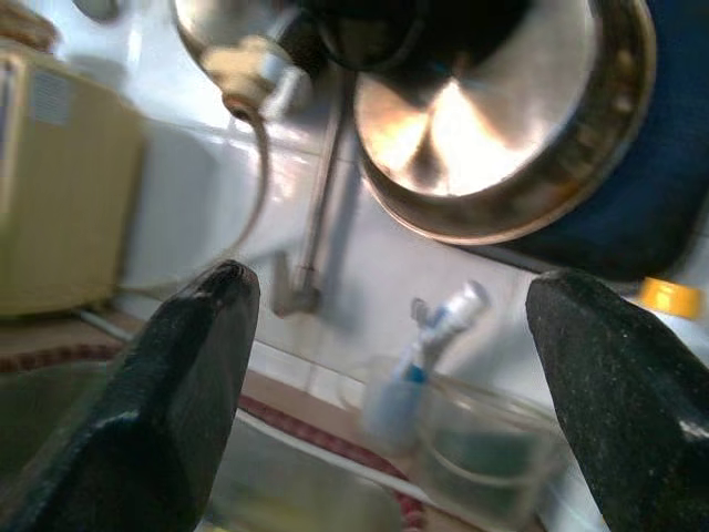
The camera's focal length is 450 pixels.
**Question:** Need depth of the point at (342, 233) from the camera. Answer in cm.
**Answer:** 51.1

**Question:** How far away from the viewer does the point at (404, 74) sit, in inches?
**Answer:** 16.4

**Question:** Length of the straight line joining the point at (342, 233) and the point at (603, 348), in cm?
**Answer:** 44.4

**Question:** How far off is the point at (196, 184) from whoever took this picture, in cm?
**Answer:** 58.6

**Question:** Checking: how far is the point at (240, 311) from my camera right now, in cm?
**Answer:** 8.9

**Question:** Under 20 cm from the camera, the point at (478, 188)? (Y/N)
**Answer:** N

